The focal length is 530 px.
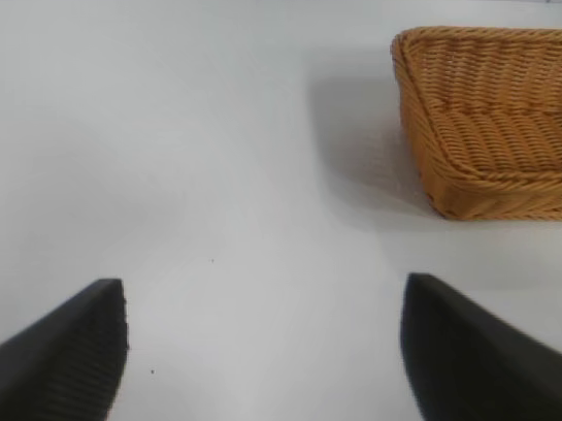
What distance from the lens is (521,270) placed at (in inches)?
17.49

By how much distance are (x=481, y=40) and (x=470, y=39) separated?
0.033 ft

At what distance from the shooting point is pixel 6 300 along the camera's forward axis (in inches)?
15.15

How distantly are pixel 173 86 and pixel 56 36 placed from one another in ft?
0.506

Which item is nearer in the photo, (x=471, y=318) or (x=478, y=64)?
(x=471, y=318)

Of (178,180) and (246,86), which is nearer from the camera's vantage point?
(178,180)

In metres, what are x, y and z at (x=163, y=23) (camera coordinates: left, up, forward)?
(0.138, 0.219, 0.620)

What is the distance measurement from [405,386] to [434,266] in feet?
0.352

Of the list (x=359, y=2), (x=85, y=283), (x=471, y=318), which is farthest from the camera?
(x=359, y=2)

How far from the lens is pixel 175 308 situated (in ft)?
1.285

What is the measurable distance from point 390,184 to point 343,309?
14.1 centimetres

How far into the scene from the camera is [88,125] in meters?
0.504

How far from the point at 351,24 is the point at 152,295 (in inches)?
16.88

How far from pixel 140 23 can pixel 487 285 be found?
1.533ft

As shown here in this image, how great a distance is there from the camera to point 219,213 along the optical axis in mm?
452

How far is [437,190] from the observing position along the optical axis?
43.0 cm

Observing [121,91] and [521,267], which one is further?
[121,91]

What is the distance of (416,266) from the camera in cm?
43.6

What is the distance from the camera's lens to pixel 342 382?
36.9 cm

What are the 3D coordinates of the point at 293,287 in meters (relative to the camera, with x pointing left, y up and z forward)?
(-0.009, -0.059, 0.412)

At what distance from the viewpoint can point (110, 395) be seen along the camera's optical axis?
0.114 m

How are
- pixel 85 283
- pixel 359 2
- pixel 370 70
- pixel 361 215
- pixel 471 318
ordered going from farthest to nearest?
pixel 359 2, pixel 370 70, pixel 361 215, pixel 85 283, pixel 471 318

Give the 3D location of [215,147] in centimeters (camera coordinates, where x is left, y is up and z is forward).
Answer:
(6.3, 6.0, 50.2)
